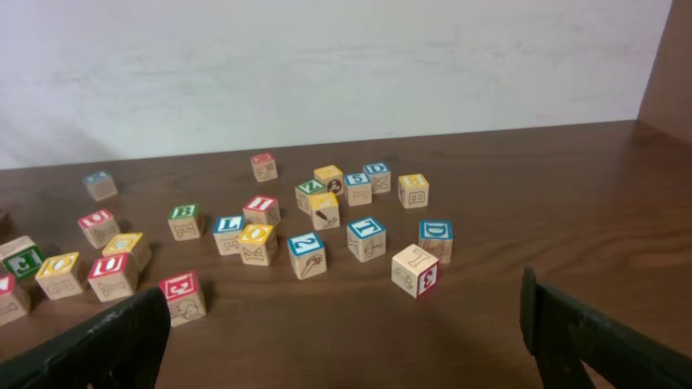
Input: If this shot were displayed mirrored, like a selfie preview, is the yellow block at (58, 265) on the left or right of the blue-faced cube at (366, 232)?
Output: right
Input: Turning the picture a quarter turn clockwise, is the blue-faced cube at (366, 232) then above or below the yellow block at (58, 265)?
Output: below
